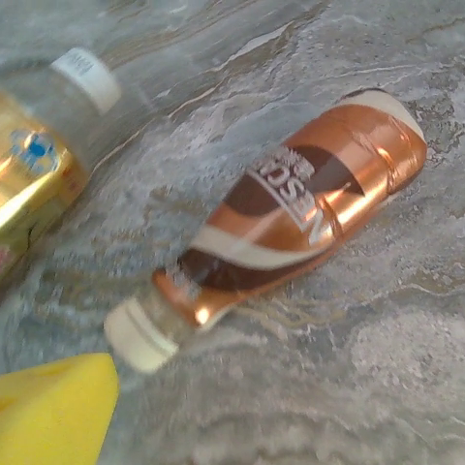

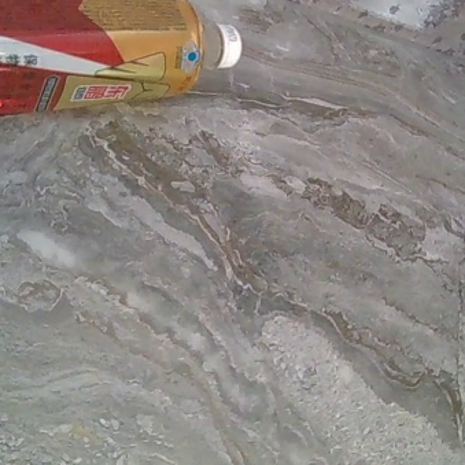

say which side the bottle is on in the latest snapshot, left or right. left
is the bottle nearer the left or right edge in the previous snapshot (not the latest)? right
